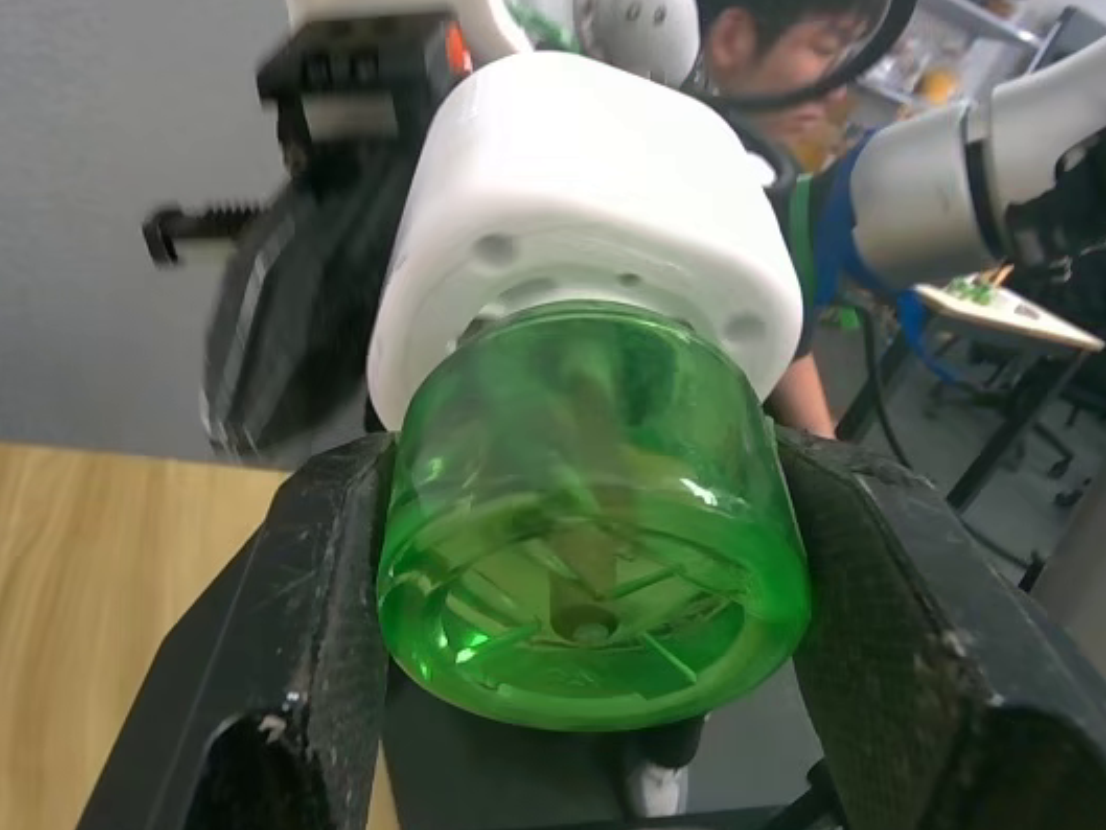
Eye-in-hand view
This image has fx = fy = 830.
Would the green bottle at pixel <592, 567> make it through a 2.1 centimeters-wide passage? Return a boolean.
false
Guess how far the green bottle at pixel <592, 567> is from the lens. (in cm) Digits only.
8.1
